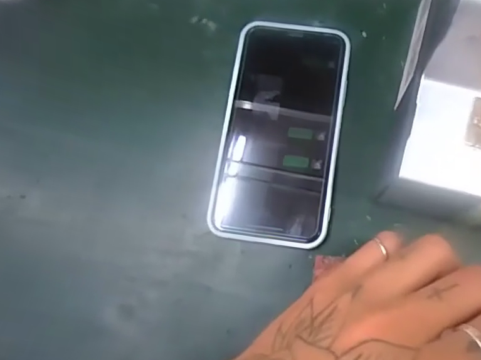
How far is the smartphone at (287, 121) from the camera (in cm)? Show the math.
Edge pixels: (294, 24), (265, 243)
Real span across the line of sight ≈ 14.2 cm
Apparent span = √((294 − 265)² + (243 − 24)²) = 221 px
Focal length ≈ 480 px
Depth = focal length × real span ÷ apparent span = 480 × 14.2 ÷ 221 = 30.8 cm
